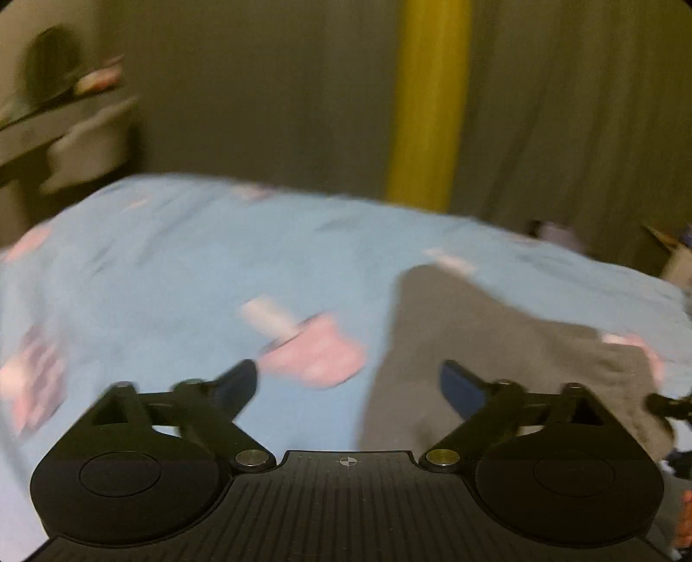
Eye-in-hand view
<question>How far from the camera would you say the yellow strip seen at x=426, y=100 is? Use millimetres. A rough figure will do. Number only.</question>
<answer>1043</answer>
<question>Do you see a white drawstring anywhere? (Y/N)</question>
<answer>N</answer>
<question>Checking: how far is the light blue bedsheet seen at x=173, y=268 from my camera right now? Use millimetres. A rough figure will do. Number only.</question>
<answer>428</answer>
